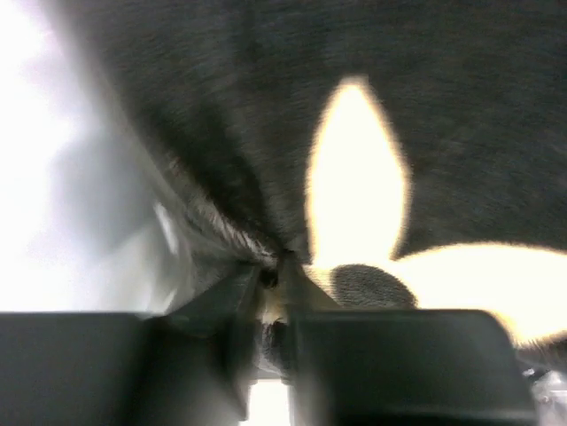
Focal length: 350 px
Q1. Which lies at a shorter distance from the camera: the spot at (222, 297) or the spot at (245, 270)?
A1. The spot at (222, 297)

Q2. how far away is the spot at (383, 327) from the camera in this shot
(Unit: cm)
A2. 3.2 cm

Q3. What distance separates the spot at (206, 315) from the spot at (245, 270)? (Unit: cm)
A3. 3.8 cm

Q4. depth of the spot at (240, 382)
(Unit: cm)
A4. 8.1 cm

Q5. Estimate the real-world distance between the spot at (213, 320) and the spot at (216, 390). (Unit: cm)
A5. 1.5 cm

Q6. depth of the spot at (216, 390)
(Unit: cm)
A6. 6.2 cm

